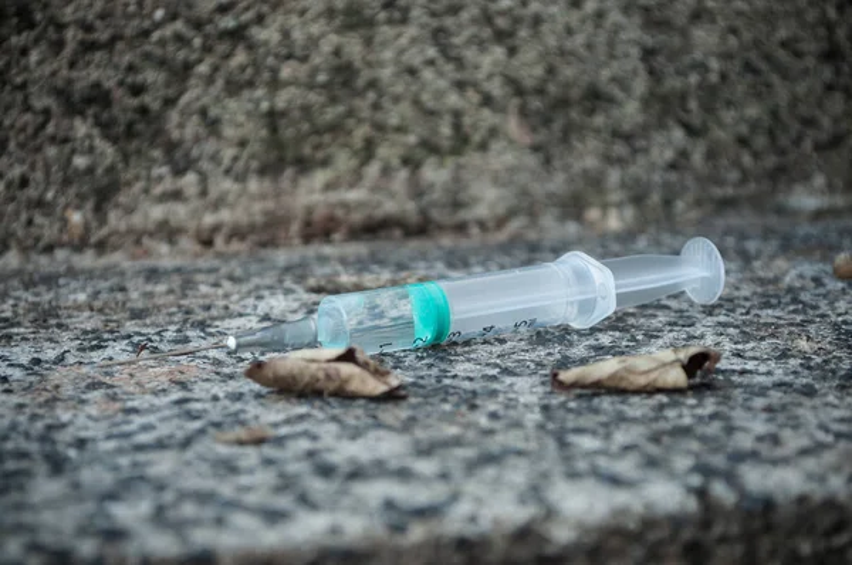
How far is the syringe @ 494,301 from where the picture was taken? 30.7 cm
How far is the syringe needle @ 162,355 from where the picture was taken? 29.7 cm
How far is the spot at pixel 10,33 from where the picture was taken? 40.4 cm
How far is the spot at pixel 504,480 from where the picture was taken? 23.2 cm
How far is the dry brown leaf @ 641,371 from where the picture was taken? 26.9 cm
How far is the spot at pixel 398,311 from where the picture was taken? 29.7 cm
